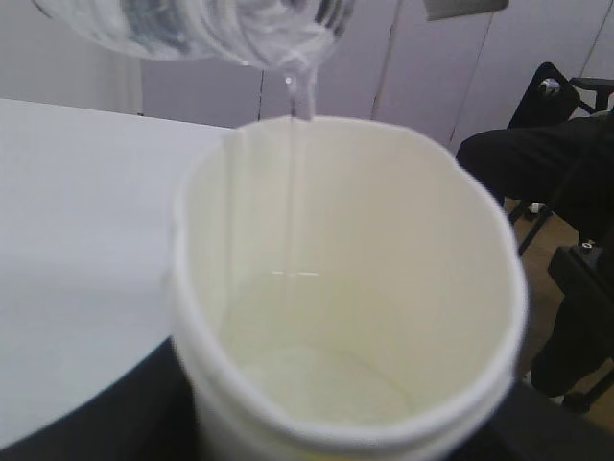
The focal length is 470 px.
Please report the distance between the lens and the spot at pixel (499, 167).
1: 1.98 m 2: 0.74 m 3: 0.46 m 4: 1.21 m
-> 4
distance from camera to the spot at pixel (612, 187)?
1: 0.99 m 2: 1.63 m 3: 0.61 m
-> 1
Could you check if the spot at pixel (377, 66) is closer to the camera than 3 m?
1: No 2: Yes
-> 2
